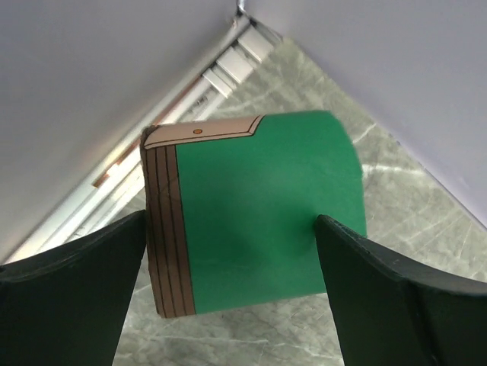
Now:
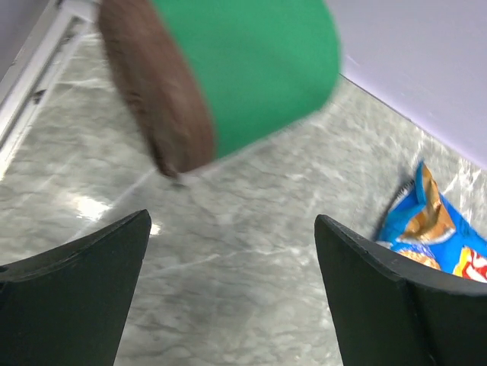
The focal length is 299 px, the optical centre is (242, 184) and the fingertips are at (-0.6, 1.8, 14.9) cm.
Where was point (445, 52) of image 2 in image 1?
out of view
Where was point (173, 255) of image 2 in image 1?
[227, 328]
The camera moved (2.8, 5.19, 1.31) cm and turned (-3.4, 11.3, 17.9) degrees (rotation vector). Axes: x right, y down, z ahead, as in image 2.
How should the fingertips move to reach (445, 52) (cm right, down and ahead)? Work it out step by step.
In image 1: out of view, so can't triangulate
Depth ≈ 25.0 cm
Right of the camera ≈ 17.2 cm
Down from the camera ≈ -11.2 cm
From the fingertips = (right, down, depth) - fingertips = (17.2, -11.2, 25.0) - (-0.6, 1.8, 14.9) = (17.8, -13.0, 10.1) cm
Between the fingers? no
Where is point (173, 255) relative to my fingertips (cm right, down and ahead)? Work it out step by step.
In image 1: (227, 328)
Lens distortion: small
Corrected for the turn = (227, 328) rotated by (3.4, -11.3, -17.9) degrees = (211, 316)
Disparity in y = 316 - 255 = 61 px
Pixels from centre = 316 - 184 = 132 px
Depth = (focal length · move down - pixels from centre · move ahead) / disparity = (299 · 5.19 - 132 · 1.31) / 61 = (1551.81 - 172.92) / 61 = 1378.89 / 61 = 22.6 cm
Right of the camera = (x - centre x) · depth / focal length = (173 - 242) · 22.6 / 299 = -5.2 cm
Down from the camera = (y - centre y) · depth / focal length = (255 - 184) · 22.6 / 299 = 5.4 cm
From the fingertips = (right, down, depth) - fingertips = (-5.2, 5.4, 22.6) - (-0.6, 1.8, 14.9) = (-4.6, 3.6, 7.7) cm
Between the fingers? no
